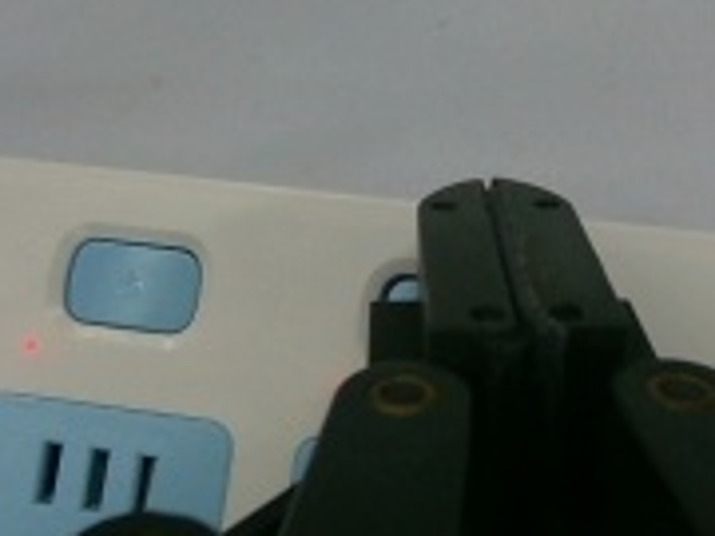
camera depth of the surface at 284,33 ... 15 cm.
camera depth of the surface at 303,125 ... 15 cm.
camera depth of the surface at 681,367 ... 7 cm.
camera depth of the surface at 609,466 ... 7 cm.
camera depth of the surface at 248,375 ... 11 cm.
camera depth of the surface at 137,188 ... 12 cm.
